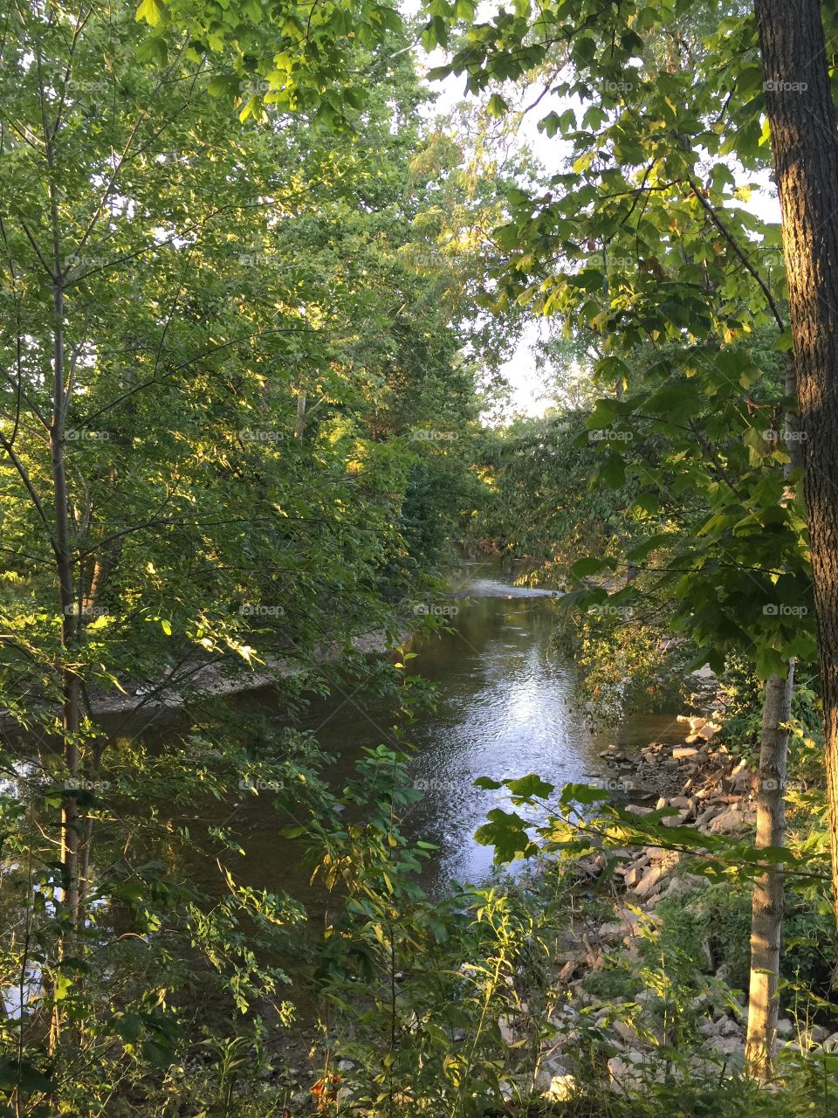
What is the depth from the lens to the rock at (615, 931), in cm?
735.5
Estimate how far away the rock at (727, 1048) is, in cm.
446.9
